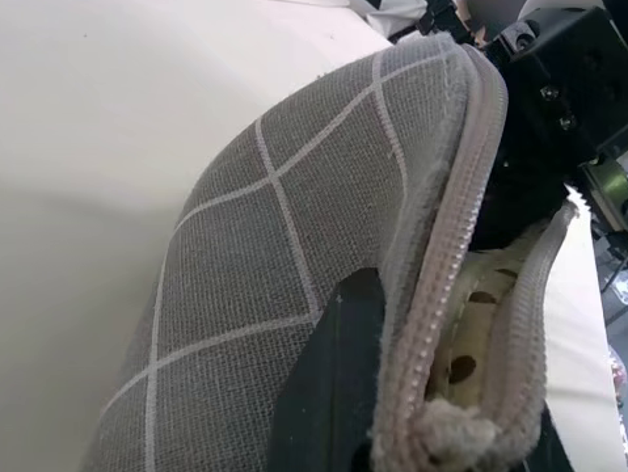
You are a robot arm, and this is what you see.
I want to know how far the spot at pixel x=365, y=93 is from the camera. Somewhere near 12.0cm.
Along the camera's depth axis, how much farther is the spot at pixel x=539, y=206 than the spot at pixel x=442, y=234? It's 8.0cm deeper.
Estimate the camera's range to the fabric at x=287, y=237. That's 11.4cm.
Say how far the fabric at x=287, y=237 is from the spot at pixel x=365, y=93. Just about 3.8cm.
